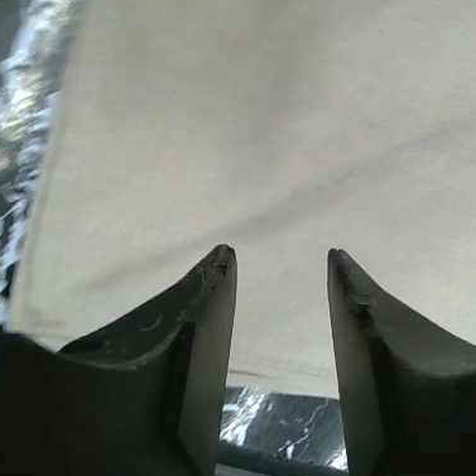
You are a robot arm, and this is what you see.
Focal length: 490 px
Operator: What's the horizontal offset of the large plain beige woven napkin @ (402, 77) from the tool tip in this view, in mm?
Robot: 48 right
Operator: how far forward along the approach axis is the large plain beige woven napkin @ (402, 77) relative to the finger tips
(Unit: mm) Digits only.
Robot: 86
